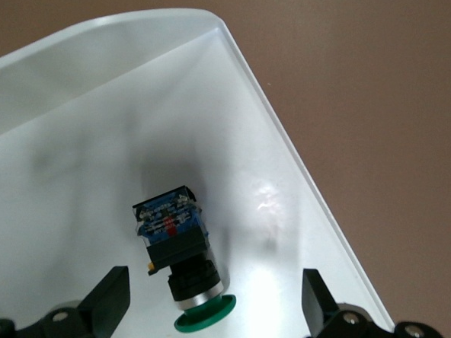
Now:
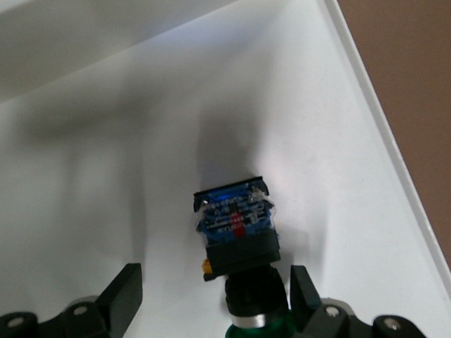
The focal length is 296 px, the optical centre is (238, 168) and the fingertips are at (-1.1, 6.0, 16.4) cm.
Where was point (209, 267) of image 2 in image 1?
[151, 263]
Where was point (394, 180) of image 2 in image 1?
[300, 180]
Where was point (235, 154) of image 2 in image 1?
[171, 170]
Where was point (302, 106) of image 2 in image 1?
[223, 129]
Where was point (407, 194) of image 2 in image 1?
[313, 191]
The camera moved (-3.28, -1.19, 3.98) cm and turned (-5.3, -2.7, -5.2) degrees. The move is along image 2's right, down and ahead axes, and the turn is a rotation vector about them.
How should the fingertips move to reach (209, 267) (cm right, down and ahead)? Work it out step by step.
Match in image 1: (151, 263)
Lens distortion: small
Without the rotation = (151, 263) rotated by (5.3, 2.7, 5.2) degrees = (161, 225)
Shift in x = 161 - 209 = -48 px
Pixels from centre = 161 - 238 = -77 px
Depth = (focal length * move right - pixels from centre * move ahead) / shift = (296 * (-3.28) - (-77) * 3.98) / (-48) = (-970.88 - (-306.46)) / (-48) = -664.42 / (-48) = 13.8 cm
Right of the camera = (x - centre x) * depth / focal length = (209 - 238) * 13.8 / 296 = -1.4 cm
Down from the camera = (y - centre y) * depth / focal length = (267 - 168) * 13.8 / 296 = 4.6 cm
Offset = (right, down, depth) - fingertips = (-1.4, 4.6, 13.8) - (-1.1, 6.0, 16.4) = (-0.3, -1.4, -2.6) cm
Between the fingers? maybe
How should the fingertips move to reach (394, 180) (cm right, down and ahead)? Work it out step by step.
Match in image 1: (300, 180)
Lens distortion: small
Without the rotation = (300, 180) rotated by (5.3, 2.7, 5.2) degrees = (315, 159)
Shift in x = 315 - 394 = -79 px
Pixels from centre = 315 - 238 = 77 px
Depth = (focal length * move right - pixels from centre * move ahead) / shift = (296 * (-3.28) - 77 * 3.98) / (-79) = (-970.88 - 306.46) / (-79) = -1277.34 / (-79) = 16.2 cm
Right of the camera = (x - centre x) * depth / focal length = (394 - 238) * 16.2 / 296 = 8.5 cm
Down from the camera = (y - centre y) * depth / focal length = (180 - 168) * 16.2 / 296 = 0.7 cm
Offset = (right, down, depth) - fingertips = (8.5, 0.7, 16.2) - (-1.1, 6.0, 16.4) = (9.6, -5.3, -0.2) cm
Between the fingers? no
